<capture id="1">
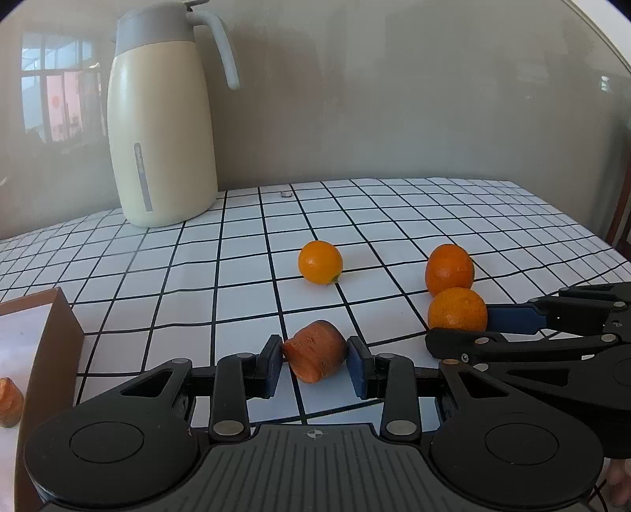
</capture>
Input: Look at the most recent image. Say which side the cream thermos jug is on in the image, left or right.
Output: Left
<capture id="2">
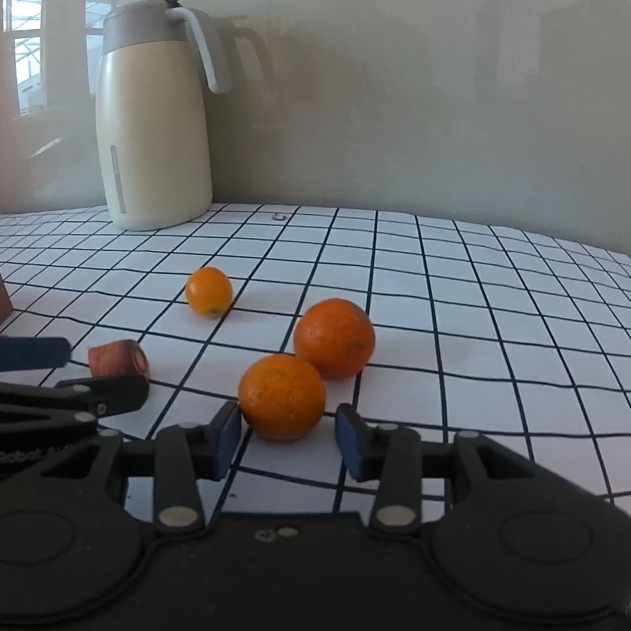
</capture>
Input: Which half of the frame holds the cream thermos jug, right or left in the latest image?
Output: Left
